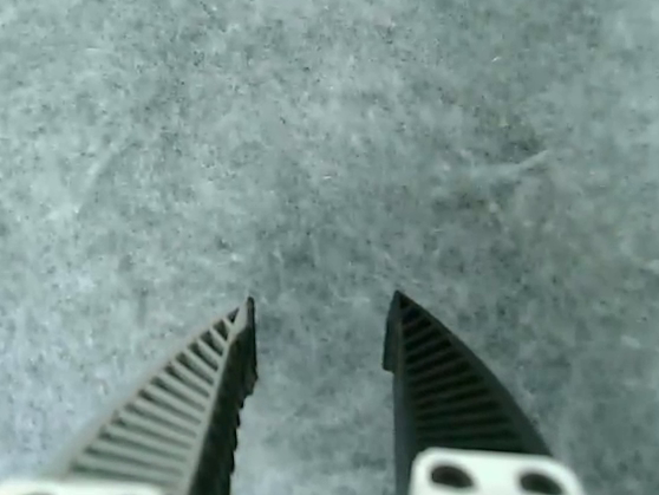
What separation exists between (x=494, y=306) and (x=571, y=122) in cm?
6.0

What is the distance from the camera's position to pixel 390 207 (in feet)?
0.543

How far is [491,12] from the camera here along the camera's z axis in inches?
6.48

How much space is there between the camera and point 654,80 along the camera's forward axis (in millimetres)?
160

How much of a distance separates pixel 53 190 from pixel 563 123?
162 mm

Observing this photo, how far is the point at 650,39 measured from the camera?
160mm

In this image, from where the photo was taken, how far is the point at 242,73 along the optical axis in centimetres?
17.0

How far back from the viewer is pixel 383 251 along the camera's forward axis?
16.5 centimetres

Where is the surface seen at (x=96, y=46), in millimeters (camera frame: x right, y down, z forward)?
(-77, -66, 175)

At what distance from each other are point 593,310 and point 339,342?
76 mm

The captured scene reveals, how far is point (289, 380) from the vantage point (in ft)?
0.549

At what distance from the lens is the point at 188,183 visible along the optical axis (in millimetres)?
170

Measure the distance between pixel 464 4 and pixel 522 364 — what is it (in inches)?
4.38

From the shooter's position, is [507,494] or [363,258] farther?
[363,258]

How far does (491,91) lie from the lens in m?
0.164

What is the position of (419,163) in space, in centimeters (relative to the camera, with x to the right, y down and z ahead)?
(2.8, -2.6, 16.5)

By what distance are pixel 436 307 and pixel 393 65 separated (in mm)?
76

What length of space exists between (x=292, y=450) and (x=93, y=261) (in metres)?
0.088

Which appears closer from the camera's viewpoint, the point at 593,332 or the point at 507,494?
the point at 507,494

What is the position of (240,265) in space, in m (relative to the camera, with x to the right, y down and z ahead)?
(-0.028, 0.006, 0.169)

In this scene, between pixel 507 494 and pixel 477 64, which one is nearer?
pixel 507 494
